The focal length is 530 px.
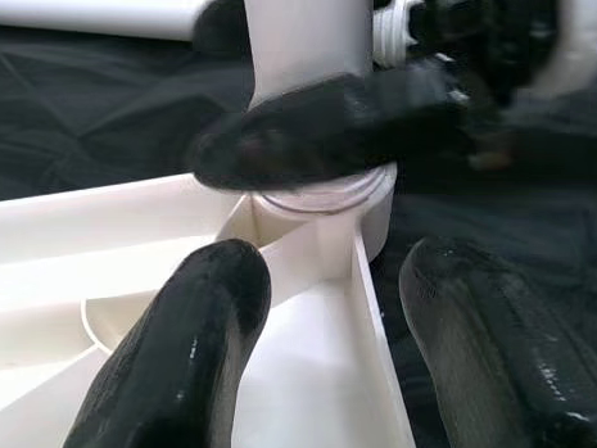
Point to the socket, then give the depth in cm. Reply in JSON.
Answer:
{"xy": [320, 206], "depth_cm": 16.5}

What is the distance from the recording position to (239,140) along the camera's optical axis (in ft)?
0.425

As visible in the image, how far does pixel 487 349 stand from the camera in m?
0.066

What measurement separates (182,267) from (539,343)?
0.052 metres

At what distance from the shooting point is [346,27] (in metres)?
0.136

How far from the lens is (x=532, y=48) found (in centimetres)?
12.5

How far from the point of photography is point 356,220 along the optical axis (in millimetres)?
171

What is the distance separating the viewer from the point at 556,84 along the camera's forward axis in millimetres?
130

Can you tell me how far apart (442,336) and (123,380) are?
0.047 metres

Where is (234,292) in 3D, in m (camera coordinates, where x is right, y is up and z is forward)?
(-0.010, -0.010, 0.079)

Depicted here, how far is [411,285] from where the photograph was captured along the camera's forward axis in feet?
0.322

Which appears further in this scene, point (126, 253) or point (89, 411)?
point (126, 253)

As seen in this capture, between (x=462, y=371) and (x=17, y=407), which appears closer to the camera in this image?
(x=462, y=371)

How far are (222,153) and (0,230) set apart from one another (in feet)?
0.395

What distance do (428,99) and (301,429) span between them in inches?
4.05

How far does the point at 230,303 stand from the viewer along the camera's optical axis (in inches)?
2.96

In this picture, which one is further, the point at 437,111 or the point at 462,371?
the point at 437,111

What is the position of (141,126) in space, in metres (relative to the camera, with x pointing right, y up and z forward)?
(-0.086, 0.054, 0.284)
